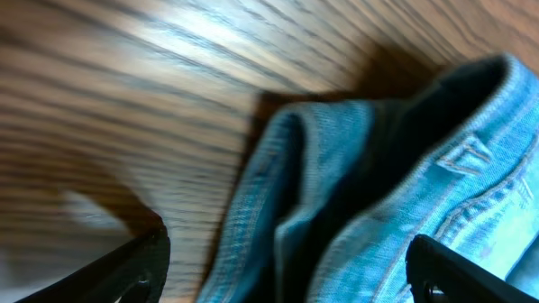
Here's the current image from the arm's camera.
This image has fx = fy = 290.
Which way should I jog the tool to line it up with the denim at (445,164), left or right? right
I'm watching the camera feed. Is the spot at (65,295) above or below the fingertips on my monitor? below
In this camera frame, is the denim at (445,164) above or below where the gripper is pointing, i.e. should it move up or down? up
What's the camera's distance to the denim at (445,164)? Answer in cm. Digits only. 8.7
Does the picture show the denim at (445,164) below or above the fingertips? above
